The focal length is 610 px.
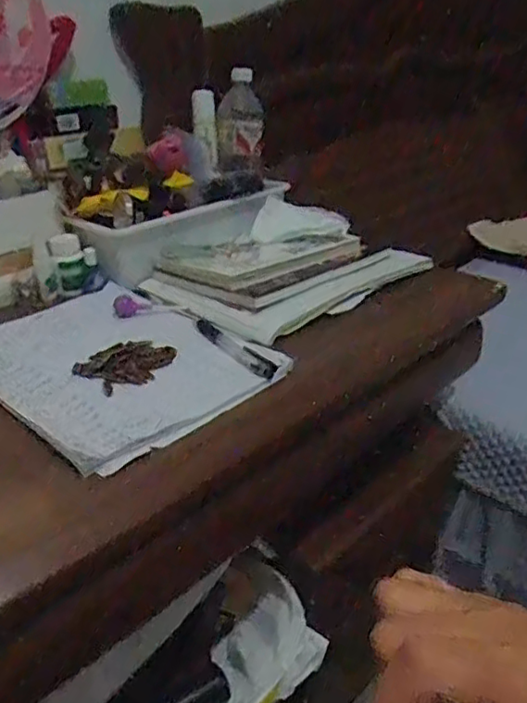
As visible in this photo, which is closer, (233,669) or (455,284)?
(233,669)

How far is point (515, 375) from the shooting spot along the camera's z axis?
758 mm

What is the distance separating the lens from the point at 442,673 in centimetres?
20.0

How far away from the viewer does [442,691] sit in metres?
0.196

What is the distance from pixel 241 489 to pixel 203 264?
0.966ft

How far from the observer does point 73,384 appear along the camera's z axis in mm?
520

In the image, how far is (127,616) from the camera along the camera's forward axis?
42.2 cm

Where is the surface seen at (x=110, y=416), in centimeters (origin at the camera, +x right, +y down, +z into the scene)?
(-12.0, 5.1, 47.2)

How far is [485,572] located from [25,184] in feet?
2.581

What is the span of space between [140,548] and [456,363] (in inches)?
19.36

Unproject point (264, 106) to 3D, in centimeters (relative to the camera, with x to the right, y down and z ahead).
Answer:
(0.1, -36.3, 90.3)

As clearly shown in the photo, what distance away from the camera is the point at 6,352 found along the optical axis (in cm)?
58.7

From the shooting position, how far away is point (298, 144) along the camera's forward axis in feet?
3.052

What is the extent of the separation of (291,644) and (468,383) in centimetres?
38.1

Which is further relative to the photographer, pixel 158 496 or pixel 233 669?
pixel 233 669

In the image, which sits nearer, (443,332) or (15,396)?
(15,396)

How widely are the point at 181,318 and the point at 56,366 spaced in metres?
0.138

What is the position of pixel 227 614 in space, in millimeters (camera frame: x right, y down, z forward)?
(-38, 276, 640)

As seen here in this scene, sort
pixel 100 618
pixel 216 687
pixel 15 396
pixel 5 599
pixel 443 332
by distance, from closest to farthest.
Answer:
pixel 5 599 → pixel 100 618 → pixel 15 396 → pixel 216 687 → pixel 443 332

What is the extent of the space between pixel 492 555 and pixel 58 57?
0.858 metres

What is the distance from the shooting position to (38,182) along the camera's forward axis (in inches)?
28.76

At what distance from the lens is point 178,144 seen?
31.41 inches

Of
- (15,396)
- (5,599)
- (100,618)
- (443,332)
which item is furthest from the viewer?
(443,332)
